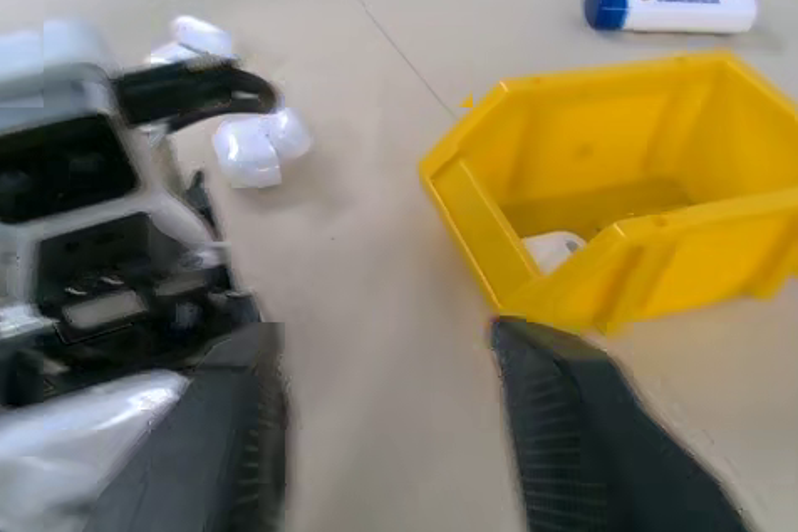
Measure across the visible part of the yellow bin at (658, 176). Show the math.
Real size ≈ 12.4 cm
Edges: (633, 63), (688, 309)
Size in pixels = √((688 - 633)² + (309 - 63)²) = 252 px
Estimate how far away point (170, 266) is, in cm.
19.0
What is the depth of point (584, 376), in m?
0.074
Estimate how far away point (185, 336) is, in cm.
19.8
